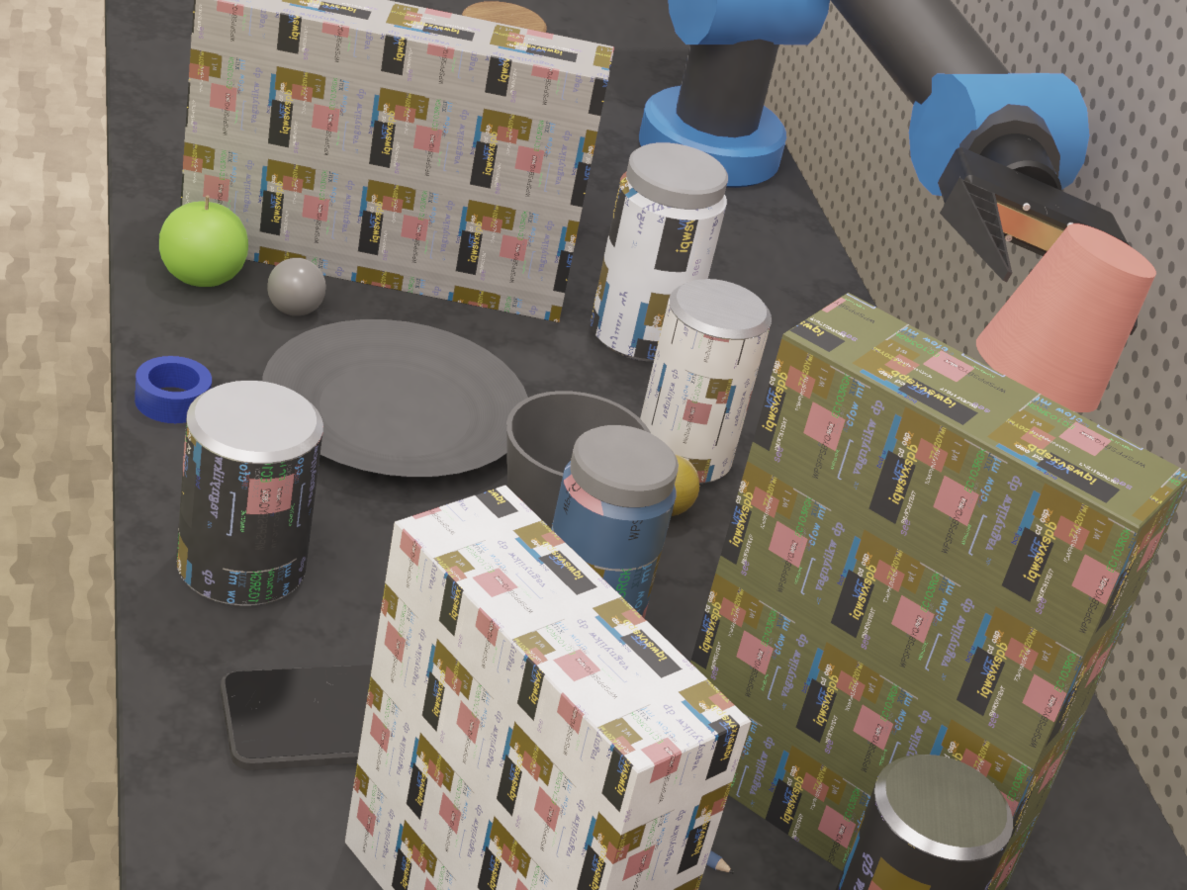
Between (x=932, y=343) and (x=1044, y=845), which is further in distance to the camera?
(x=1044, y=845)

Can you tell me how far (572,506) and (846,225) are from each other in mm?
1050

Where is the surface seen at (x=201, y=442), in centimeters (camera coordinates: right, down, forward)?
(-21.0, -0.1, 105.4)

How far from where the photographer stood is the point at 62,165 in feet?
8.860

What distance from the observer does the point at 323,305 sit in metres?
1.378

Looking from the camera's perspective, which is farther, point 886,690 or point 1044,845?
point 1044,845

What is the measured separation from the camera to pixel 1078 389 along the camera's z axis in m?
1.203

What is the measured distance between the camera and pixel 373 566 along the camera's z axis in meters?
1.162

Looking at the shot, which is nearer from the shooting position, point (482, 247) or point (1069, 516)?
point (1069, 516)

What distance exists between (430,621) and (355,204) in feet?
1.877

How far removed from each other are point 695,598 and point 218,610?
28.6 cm

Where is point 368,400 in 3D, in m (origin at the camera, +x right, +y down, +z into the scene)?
(-0.147, -0.029, 1.288)

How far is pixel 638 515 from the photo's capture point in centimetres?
103.8

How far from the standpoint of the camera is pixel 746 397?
1.256 metres

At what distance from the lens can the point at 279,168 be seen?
1.361 metres

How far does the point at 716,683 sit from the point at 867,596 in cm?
12.1

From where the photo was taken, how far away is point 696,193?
131.4cm
